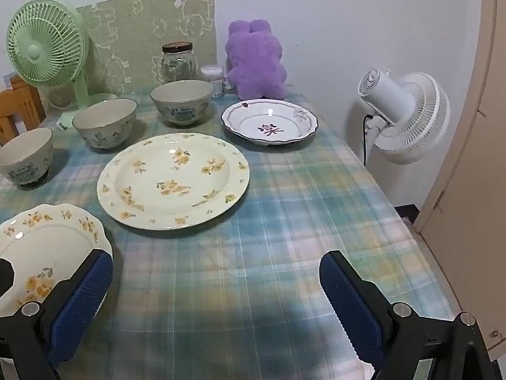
<question>On the image's horizontal axis, does the round yellow-flowered plate at (173,181) fall left or right of the purple plush toy?</question>
<answer>left</answer>
<question>Considering only the image's vertical axis, to reach the white fan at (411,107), which way does the round yellow-flowered plate at (173,181) need to move?</question>
<answer>up</answer>
<question>What vertical direction in the picture is the round yellow-flowered plate at (173,181) from the white bowl at (177,103), up or down?</question>
<answer>down</answer>
<question>Horizontal direction for moving the white bowl at (177,103) to the white fan? (left/right)</question>
<answer>right</answer>
<question>Hey, in this wrist-cam shot, is the round yellow-flowered plate at (173,181) down or up from the purple plush toy?</question>
<answer>down</answer>
<question>I'm curious, is the white bowl at (177,103) wider than 0.043 m? Answer yes or no.</question>
<answer>yes</answer>
<question>To get to the purple plush toy, which way along the depth axis does the round yellow-flowered plate at (173,181) move, closer to the camera or farther from it?</question>
<answer>farther</answer>
<question>What is the depth of the white fan relative to the round yellow-flowered plate at (173,181), as seen from the camera: closer or farther?</question>
<answer>farther</answer>
